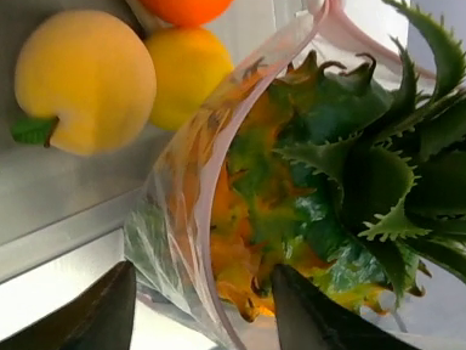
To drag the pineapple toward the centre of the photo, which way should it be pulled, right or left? Left.
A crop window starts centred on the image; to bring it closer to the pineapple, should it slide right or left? Right.
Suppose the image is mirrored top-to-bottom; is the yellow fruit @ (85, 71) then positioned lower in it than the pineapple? Yes.
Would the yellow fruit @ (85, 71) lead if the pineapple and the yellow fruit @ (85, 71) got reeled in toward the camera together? No.
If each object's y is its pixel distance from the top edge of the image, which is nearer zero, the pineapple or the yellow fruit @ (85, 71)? The yellow fruit.
